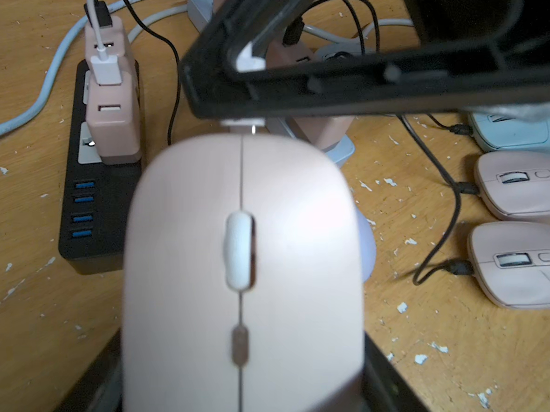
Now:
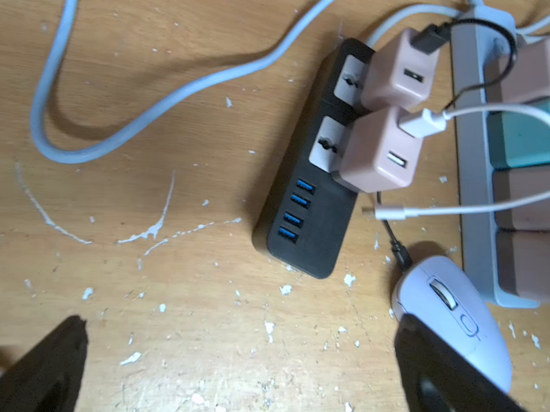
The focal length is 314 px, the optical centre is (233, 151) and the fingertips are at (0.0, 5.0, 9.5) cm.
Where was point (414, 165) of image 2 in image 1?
[129, 104]
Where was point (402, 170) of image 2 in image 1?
[119, 112]
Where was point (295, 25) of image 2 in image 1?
[44, 81]
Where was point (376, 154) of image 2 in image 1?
[87, 114]
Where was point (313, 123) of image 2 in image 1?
[72, 134]
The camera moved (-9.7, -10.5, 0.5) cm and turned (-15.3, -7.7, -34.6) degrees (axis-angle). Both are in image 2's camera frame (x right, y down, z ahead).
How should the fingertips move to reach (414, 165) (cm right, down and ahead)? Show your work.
Same point in image 1: (129, 104)
Lens distortion: small
Without the rotation = (129, 104) rotated by (15.3, 7.7, 34.6) degrees = (237, -24)
Parallax in y = -24 - 165 = -189 px
Pixels from centre = -24 - 151 = -175 px
Depth = (focal length * move down - pixels from centre * move ahead) / parallax = (314 * (-10.5) - (-175) * 0.5) / (-189) = (-3297 - (-87.5)) / (-189) = -3209.5 / (-189) = 17.0 cm
Right of the camera = (x - centre x) * depth / focal length = (414 - 233) * 17.0 / 314 = 9.8 cm
Down from the camera = (y - centre y) * depth / focal length = (165 - 151) * 17.0 / 314 = 0.8 cm
From the fingertips = (right, down, depth) - fingertips = (9.8, 0.8, 17.0) - (0.0, 5.0, 9.5) = (9.8, -4.2, 7.5) cm
Is that point where the fingertips would close? no
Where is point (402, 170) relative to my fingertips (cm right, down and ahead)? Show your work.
Same point in image 1: (119, 112)
Lens distortion: small
Without the rotation = (119, 112) rotated by (15.3, 7.7, 34.6) degrees = (224, -22)
Parallax in y = -22 - 170 = -192 px
Pixels from centre = -22 - 151 = -173 px
Depth = (focal length * move down - pixels from centre * move ahead) / parallax = (314 * (-10.5) - (-173) * 0.5) / (-192) = (-3297 - (-86.5)) / (-192) = -3210.5 / (-192) = 16.7 cm
Right of the camera = (x - centre x) * depth / focal length = (402 - 233) * 16.7 / 314 = 9.0 cm
Down from the camera = (y - centre y) * depth / focal length = (170 - 151) * 16.7 / 314 = 1.0 cm
From the fingertips = (right, down, depth) - fingertips = (9.0, 1.0, 16.7) - (0.0, 5.0, 9.5) = (9.0, -4.0, 7.2) cm
Is that point where the fingertips would close? no
